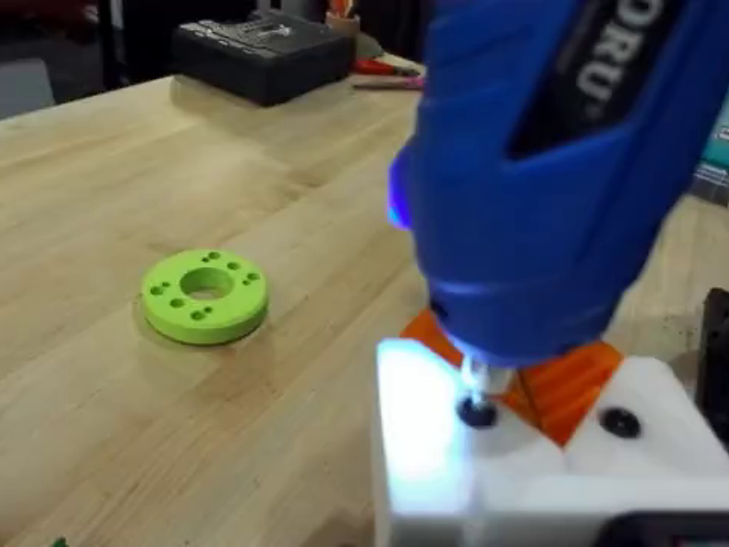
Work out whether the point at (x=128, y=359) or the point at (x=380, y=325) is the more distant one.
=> Looks like the point at (x=380, y=325).
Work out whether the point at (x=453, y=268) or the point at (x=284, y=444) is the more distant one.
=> Looks like the point at (x=284, y=444).
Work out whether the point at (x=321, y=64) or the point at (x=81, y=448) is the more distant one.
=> Looks like the point at (x=321, y=64).
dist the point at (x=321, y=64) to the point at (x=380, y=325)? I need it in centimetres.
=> It comes to 50.6 cm.
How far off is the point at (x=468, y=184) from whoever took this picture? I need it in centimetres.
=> Around 10.1 cm.
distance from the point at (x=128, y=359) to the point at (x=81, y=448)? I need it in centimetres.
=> ~6.9 cm
